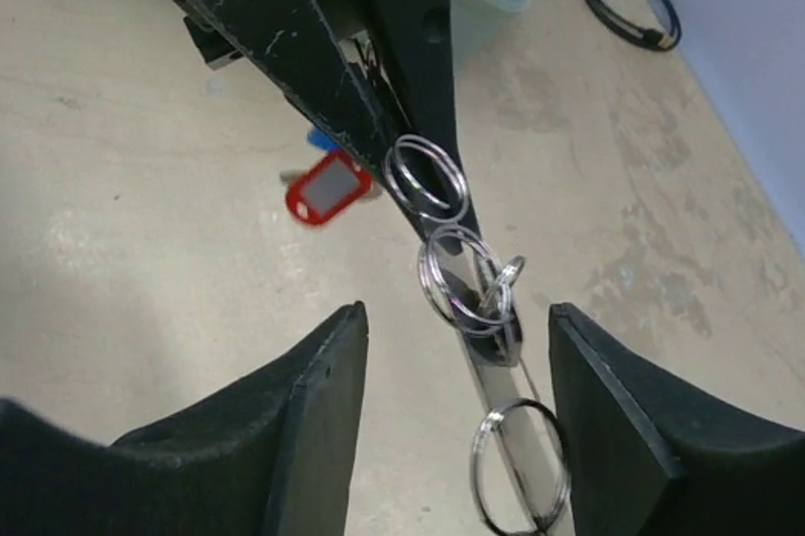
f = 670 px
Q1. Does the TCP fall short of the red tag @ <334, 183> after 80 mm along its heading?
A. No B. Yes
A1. A.

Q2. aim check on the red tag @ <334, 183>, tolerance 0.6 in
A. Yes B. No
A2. B.

